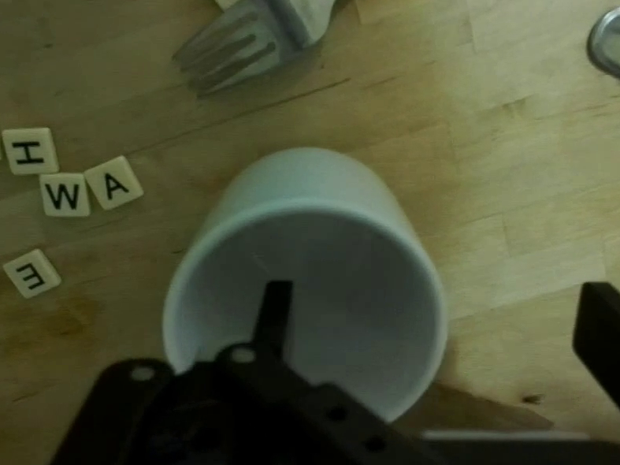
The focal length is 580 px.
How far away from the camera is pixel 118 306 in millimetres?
273

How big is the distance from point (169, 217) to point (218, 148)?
0.126 feet

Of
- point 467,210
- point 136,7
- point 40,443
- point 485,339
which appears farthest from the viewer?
point 40,443

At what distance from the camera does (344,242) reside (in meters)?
0.24

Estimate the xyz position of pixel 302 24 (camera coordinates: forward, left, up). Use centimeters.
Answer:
(21.7, 0.3, 7.7)

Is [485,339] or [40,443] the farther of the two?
[40,443]

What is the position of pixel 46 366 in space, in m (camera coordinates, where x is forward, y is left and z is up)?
(0.285, 0.129, -0.066)

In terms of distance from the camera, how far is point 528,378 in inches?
11.31

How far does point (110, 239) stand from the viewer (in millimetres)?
260

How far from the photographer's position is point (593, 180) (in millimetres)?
251

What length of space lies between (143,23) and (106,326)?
0.455 feet

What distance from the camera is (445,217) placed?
25.7cm

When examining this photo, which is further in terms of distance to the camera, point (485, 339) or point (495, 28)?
point (485, 339)

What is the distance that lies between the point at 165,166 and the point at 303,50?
7.6cm

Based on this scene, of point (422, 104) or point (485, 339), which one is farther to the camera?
point (485, 339)

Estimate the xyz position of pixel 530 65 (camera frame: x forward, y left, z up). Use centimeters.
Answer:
(23.4, -8.9, 6.7)

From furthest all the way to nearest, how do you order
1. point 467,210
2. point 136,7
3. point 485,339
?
point 485,339 > point 467,210 > point 136,7

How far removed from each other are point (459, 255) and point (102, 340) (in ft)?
0.57

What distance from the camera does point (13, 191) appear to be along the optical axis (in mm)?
252

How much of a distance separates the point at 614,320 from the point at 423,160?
12.5 cm

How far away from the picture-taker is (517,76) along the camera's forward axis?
0.23 meters

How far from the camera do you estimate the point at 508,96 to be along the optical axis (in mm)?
238

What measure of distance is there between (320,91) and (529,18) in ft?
0.28
